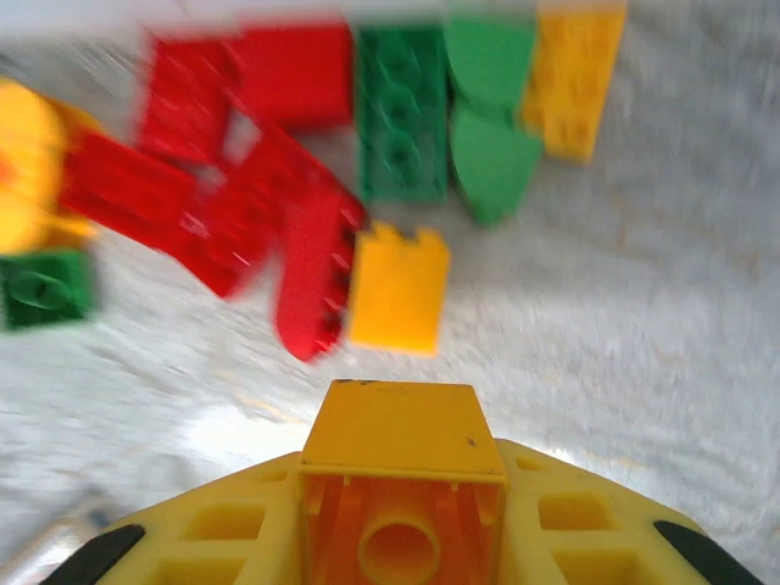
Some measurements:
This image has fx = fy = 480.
Input: Is the orange-yellow studded plastic brick seen at (564, 98) found to the left or right of the green brick seen at (402, 60) in this wrist-cam image?
Output: right
Input: Is the width of the green brick seen at (402, 60) larger than 5.5 cm?
Output: no
